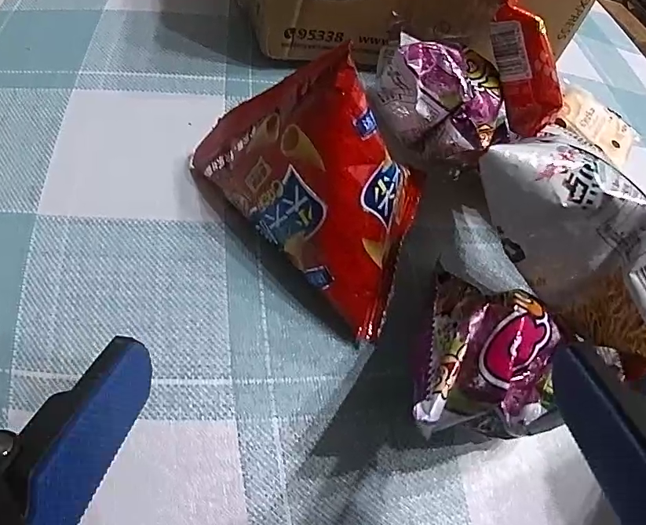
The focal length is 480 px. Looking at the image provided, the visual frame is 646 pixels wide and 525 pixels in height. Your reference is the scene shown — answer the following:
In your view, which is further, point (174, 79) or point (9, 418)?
point (174, 79)

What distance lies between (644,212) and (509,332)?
0.209ft

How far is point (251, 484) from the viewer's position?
164mm

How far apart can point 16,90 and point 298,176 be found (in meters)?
0.185

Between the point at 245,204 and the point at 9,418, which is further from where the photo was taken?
the point at 245,204

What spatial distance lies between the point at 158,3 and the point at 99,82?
0.094 metres

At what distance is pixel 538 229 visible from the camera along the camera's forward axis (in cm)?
16.2

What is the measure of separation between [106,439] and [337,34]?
25.0 cm

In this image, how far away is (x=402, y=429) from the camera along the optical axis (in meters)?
0.188

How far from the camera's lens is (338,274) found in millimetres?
193

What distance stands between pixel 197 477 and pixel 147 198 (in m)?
0.126

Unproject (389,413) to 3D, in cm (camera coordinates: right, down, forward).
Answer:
(2.6, 6.3, 19.1)

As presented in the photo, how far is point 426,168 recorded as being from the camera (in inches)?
9.88

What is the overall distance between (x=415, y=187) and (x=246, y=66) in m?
0.133

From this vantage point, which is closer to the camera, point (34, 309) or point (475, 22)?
point (34, 309)

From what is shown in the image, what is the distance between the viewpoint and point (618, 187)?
0.144m

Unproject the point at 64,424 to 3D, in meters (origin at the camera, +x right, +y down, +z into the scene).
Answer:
(-0.048, 0.031, 0.077)

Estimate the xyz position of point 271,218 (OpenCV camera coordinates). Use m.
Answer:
(-0.022, -0.018, 0.200)

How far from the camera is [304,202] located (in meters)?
0.189

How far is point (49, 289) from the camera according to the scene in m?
0.181

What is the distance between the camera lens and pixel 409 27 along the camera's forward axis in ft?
0.876
